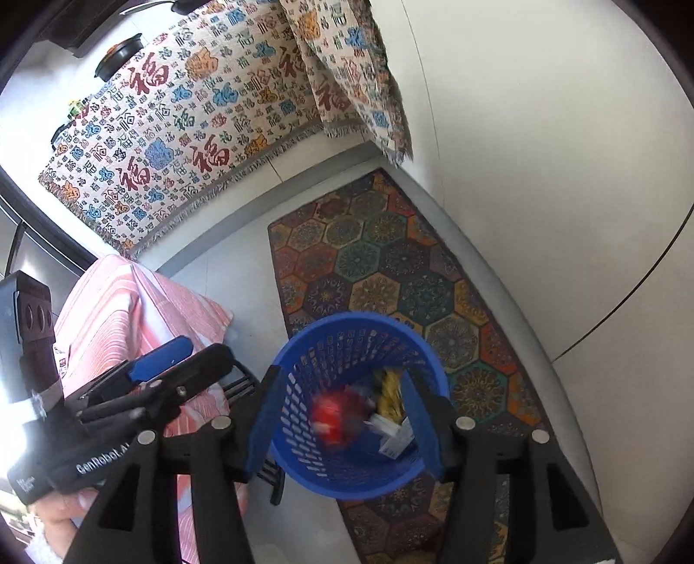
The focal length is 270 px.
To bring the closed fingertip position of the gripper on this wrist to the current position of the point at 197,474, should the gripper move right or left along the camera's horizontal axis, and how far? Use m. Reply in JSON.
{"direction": "left", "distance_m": 0.039}

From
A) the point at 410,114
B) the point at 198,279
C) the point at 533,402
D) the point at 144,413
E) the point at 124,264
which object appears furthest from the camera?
the point at 198,279

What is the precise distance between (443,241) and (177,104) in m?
0.882

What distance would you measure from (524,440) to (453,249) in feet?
2.176

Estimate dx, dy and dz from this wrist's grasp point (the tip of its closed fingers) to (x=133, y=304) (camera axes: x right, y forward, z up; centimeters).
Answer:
(-29.4, 16.2, 2.9)

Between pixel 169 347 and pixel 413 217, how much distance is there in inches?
29.94

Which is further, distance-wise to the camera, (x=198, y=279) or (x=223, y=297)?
(x=198, y=279)

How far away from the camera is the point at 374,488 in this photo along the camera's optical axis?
256 millimetres

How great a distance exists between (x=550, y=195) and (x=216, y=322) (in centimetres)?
76.0

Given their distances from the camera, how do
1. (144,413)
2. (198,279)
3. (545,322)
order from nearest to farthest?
(144,413)
(545,322)
(198,279)

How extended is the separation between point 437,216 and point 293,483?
807 millimetres

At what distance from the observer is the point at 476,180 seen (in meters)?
0.398

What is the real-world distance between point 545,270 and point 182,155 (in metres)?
0.981

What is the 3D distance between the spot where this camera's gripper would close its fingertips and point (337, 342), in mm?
301

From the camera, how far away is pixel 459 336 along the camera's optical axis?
556 mm

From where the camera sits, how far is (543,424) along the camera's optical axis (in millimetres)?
390

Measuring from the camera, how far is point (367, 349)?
1.475 feet

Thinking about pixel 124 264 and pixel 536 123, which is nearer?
pixel 536 123

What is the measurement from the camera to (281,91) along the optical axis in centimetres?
61.6

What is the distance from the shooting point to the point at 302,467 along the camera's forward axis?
0.330 m

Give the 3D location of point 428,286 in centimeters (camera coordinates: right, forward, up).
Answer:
(21.3, 64.0, 3.3)

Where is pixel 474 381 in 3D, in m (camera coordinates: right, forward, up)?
(0.280, 0.498, -0.173)

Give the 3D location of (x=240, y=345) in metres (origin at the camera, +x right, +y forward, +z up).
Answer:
(-0.308, 0.757, -0.138)

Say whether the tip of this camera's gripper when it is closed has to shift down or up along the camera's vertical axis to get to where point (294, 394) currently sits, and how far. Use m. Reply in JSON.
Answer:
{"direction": "down", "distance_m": 0.127}

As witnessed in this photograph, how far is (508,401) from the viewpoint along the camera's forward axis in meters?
0.450

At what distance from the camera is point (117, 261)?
12.46 inches

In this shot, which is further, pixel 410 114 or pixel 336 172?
pixel 336 172
